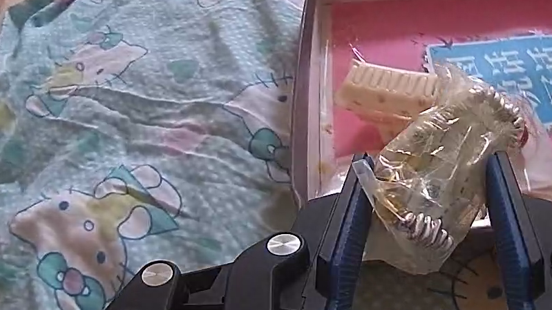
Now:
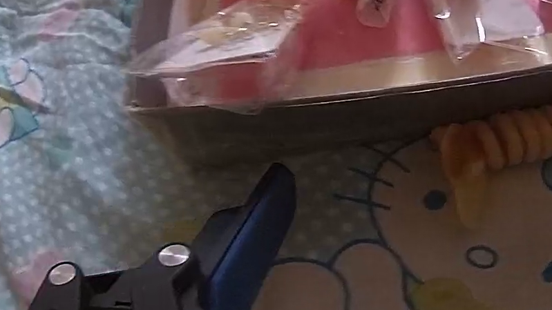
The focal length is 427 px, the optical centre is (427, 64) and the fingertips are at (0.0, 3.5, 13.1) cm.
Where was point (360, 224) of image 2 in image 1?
[447, 307]
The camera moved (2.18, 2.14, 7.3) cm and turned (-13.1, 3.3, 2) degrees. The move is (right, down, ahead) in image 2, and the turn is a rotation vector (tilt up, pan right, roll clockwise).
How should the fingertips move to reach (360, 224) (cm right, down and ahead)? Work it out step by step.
Same point in image 1: (447, 307)
Lens distortion: too large to triangulate
Estimated depth ≈ 12.1 cm
Right of the camera ≈ -2.0 cm
Down from the camera ≈ 4.8 cm
Offset = (right, down, depth) - fingertips = (-2.0, 4.8, 12.1) - (0.0, 3.5, 13.1) = (-2.0, 1.3, -1.0) cm
Would the fingertips close on that exact spot? maybe
